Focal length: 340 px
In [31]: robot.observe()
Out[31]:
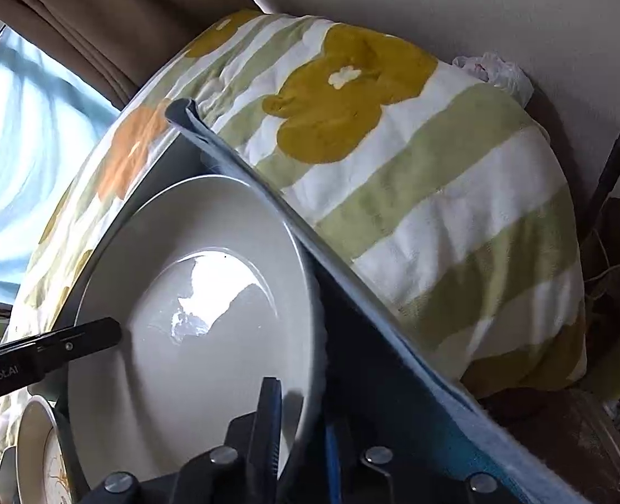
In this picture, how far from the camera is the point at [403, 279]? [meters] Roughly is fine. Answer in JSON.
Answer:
{"estimate_m": 0.32}
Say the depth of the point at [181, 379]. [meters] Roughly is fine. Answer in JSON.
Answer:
{"estimate_m": 0.16}
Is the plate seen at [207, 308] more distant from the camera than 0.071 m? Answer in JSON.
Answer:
{"estimate": true}
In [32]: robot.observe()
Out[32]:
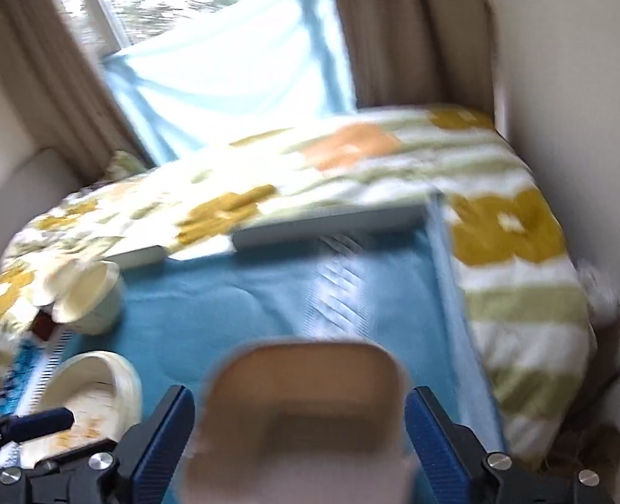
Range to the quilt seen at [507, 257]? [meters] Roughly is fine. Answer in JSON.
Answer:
{"estimate_m": 0.53}
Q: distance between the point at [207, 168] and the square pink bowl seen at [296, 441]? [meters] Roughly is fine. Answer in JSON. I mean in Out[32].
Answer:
{"estimate_m": 1.08}
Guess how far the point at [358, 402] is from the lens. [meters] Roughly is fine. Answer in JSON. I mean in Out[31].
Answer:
{"estimate_m": 0.11}
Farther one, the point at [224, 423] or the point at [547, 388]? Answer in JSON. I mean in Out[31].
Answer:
{"estimate": "point at [547, 388]"}
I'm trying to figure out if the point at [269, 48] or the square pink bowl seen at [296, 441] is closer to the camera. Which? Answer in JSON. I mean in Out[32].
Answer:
{"estimate": "square pink bowl seen at [296, 441]"}
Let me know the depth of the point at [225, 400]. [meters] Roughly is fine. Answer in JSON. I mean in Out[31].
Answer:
{"estimate_m": 0.14}
